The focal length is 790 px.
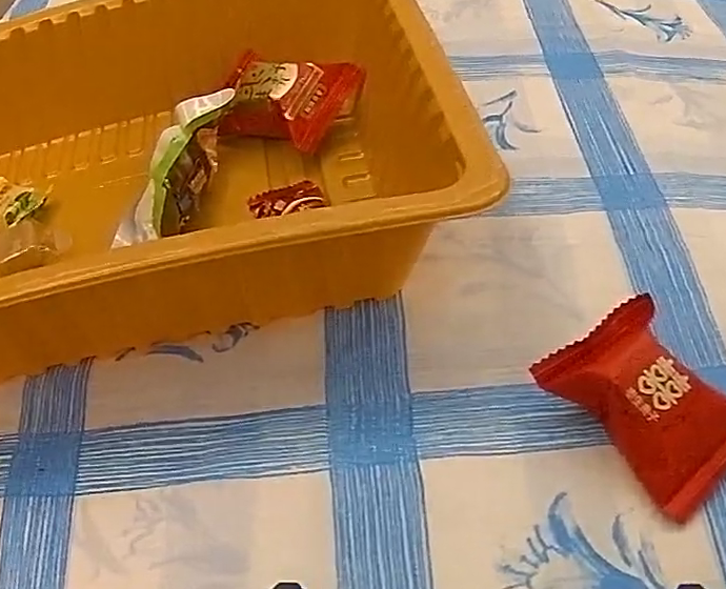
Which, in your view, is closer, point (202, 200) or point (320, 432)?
point (320, 432)

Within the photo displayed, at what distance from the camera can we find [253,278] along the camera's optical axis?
0.865 ft

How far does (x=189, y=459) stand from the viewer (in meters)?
0.26

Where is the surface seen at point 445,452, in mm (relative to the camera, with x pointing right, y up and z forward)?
(27, -51, 251)

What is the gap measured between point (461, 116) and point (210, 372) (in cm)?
12.6

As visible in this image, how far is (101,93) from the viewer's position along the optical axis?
38.5 centimetres

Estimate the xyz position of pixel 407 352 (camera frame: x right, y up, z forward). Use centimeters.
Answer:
(1.6, -2.1, 28.0)

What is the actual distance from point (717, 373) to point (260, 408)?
0.17 m

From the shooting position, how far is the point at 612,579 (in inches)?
8.50

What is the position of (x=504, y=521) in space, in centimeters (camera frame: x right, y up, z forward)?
(4.3, -7.0, 23.2)

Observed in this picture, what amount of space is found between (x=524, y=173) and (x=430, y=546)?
0.18 metres

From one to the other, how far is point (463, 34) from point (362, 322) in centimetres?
22.3

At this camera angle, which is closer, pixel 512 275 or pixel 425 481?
pixel 425 481

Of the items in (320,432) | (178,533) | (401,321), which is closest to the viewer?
(178,533)

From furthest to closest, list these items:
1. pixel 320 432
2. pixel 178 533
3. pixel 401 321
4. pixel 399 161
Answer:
pixel 399 161 > pixel 401 321 > pixel 320 432 > pixel 178 533

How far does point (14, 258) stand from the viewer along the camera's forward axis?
0.32 meters

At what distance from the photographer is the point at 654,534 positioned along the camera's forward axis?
224mm

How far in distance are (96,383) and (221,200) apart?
0.338ft

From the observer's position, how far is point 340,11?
0.38 m

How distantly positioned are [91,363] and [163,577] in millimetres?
95

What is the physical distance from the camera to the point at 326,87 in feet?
1.16

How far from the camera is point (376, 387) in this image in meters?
0.27

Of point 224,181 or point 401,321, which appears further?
point 224,181
